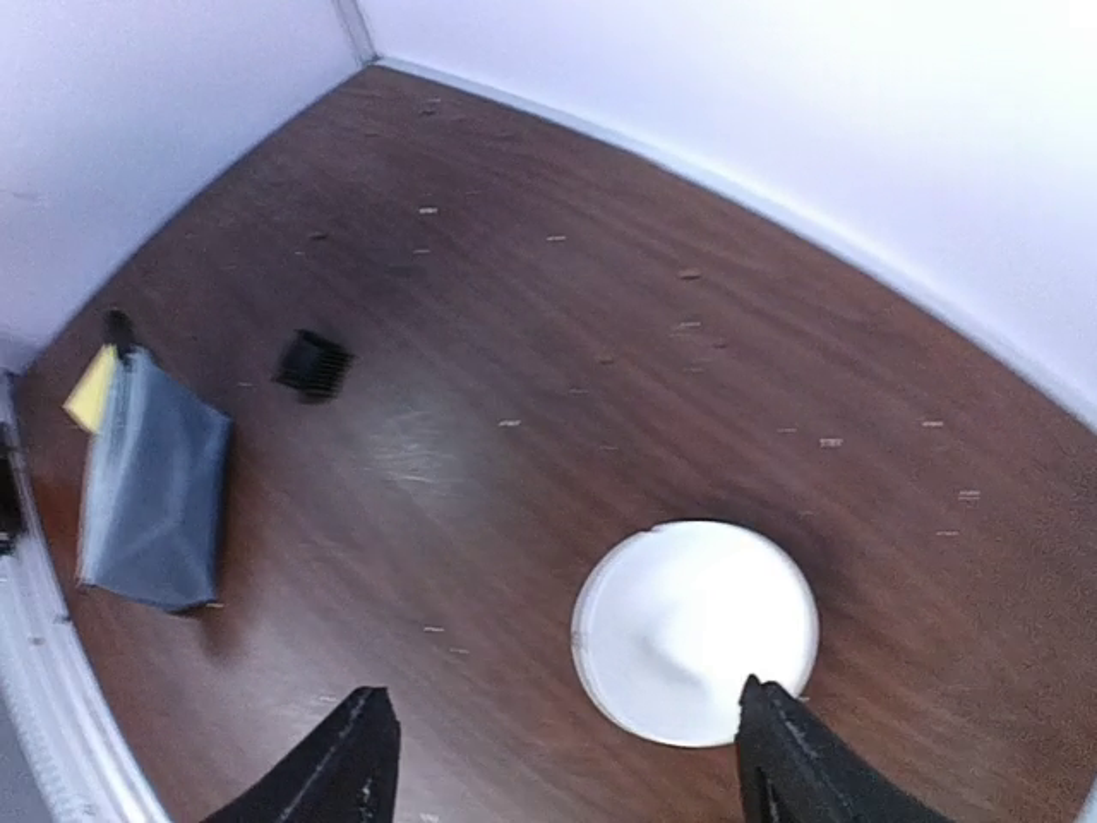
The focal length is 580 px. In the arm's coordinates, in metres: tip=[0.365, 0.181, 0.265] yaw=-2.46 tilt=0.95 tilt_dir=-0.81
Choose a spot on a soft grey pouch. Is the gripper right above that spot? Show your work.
Soft grey pouch: pixel (149, 530)
Where the gripper would land: (608, 717)
Gap right in the picture ≈ -0.314 m
Gap up in the picture ≈ 0.098 m
Picture right, in the arm's axes = (cos(yaw), sin(yaw)) = (cos(-2.46), sin(-2.46)) = (-0.777, -0.630)
Picture up, in the arm's axes = (-sin(yaw), cos(yaw)) = (0.630, -0.777)
Move = gap right × picture right + gap up × picture up = -0.314 × (-0.777, -0.630) + 0.098 × (0.630, -0.777) = (0.306, 0.122) m
Target = tip + move = (0.365, 0.181) + (0.306, 0.122) = (0.671, 0.303) m
Distance to move = √(0.306² + 0.122²) = 0.329 m
Lined up (within 0.02 m)? 0.329 ≥ 0.02, so no
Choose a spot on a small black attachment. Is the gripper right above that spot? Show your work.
Small black attachment: pixel (314, 364)
Where the gripper would land: (608, 717)
Gap right in the picture ≈ -0.229 m
Gap up in the picture ≈ 0.261 m
Picture right, in the arm's axes = (cos(yaw), sin(yaw)) = (cos(-2.46), sin(-2.46)) = (-0.777, -0.630)
Picture up, in the arm's axes = (-sin(yaw), cos(yaw)) = (0.630, -0.777)
Move = gap right × picture right + gap up × picture up = -0.229 × (-0.777, -0.630) + 0.261 × (0.630, -0.777) = (0.342, -0.059) m
Target = tip + move = (0.365, 0.181) + (0.342, -0.059) = (0.707, 0.122) m
Distance to move = √(0.342² + (-0.059)²) = 0.347 m
Lined up (within 0.02 m)? 0.347 ≥ 0.02, so no
